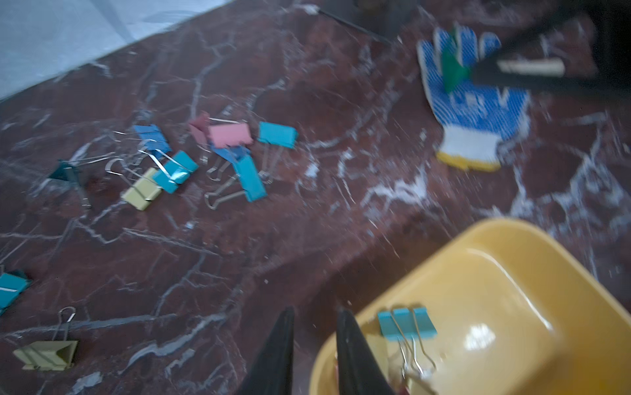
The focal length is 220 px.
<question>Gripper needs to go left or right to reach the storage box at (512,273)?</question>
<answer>right</answer>
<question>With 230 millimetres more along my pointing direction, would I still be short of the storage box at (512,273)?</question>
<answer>no</answer>
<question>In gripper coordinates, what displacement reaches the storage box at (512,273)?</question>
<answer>right: 212 millimetres, down: 87 millimetres, forward: 113 millimetres</answer>
